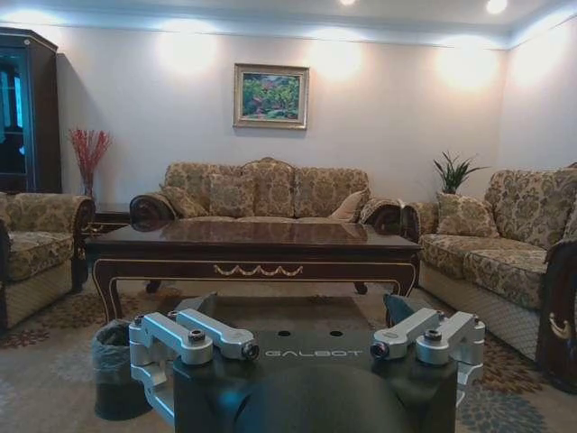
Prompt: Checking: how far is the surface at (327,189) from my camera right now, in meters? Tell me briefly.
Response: Maybe 3.57 meters.

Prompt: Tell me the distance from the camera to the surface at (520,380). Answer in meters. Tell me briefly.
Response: About 1.52 meters.

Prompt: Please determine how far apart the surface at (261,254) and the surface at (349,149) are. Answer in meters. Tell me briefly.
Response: That's roughly 2.40 meters.

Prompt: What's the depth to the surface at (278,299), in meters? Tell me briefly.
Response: That's 2.48 meters.

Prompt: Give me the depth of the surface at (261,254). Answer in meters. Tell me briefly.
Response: Roughly 1.82 meters from the viewpoint.

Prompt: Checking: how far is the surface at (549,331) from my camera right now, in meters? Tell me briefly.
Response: Maybe 1.48 meters.

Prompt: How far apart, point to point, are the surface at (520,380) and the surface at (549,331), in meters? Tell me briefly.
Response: 0.25 meters or so.

